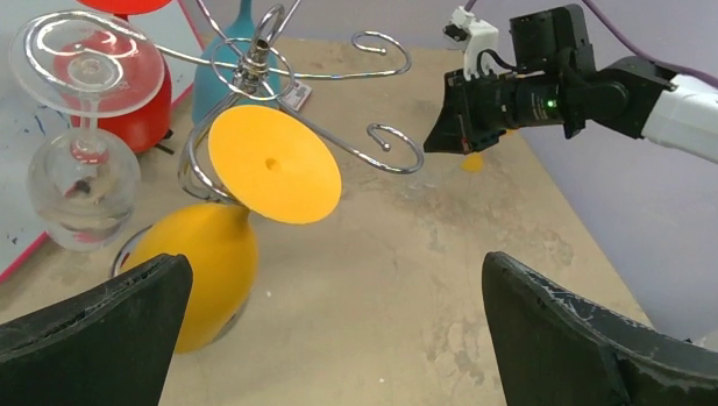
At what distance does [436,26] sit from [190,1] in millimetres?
511

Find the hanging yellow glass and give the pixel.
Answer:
(197, 273)

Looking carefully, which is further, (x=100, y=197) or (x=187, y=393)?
(x=187, y=393)

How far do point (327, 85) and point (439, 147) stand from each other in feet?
0.96

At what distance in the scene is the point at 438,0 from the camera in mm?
979

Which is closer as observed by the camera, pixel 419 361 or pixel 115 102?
pixel 115 102

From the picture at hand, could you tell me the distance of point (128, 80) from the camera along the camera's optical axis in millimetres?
253

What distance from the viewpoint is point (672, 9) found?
78.6 centimetres

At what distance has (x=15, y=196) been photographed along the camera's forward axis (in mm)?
468

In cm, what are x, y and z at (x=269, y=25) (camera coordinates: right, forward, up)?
(-14.3, 78.3, 28.4)

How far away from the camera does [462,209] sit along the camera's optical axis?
0.81m

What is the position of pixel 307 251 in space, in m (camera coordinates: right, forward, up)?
(-0.066, 0.647, -0.062)

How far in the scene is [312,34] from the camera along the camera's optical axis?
0.92 meters

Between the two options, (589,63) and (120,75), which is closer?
(120,75)

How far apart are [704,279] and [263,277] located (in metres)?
0.69

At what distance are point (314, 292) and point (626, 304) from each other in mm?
556

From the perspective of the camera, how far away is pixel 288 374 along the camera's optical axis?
0.55 meters

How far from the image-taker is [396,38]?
40.32 inches
